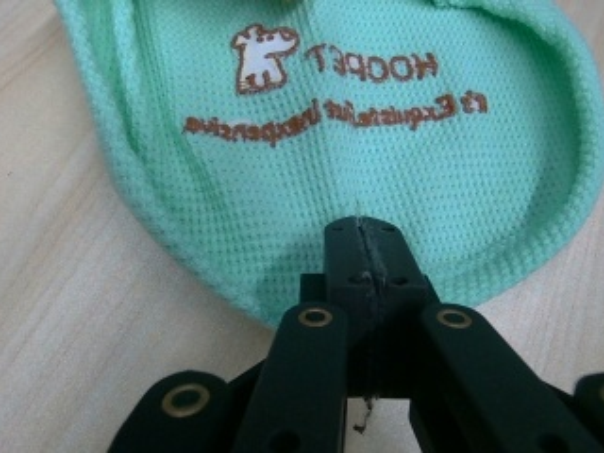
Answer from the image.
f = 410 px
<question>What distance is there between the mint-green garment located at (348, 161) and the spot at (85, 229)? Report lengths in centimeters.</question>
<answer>7.3 centimeters</answer>
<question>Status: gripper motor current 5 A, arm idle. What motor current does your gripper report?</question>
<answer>My gripper reports a motor current of 5 A.</answer>
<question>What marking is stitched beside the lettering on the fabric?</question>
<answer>A small white animal outlined in brown is stitched beside the lettering.</answer>
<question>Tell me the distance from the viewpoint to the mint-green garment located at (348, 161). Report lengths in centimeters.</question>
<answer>10.0 centimeters</answer>
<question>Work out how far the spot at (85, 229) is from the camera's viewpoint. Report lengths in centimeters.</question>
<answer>11.4 centimeters</answer>
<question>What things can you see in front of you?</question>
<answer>I can see a mint-green fabric item with embroidery, a pale wood-grain surface, and my black gripper.</answer>
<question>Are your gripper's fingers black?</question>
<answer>Yes, they are.</answer>
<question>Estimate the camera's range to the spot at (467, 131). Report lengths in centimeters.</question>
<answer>12.5 centimeters</answer>
